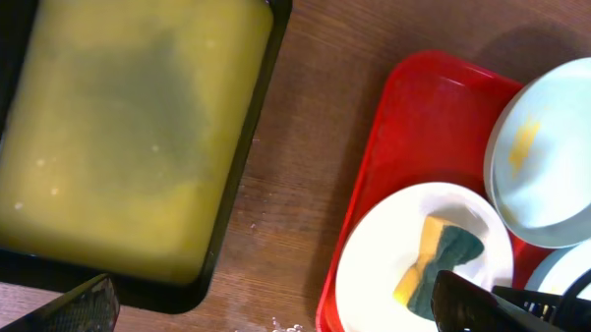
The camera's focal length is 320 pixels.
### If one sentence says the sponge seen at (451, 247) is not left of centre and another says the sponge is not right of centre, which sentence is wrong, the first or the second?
The second.

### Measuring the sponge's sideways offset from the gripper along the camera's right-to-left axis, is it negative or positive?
Negative.

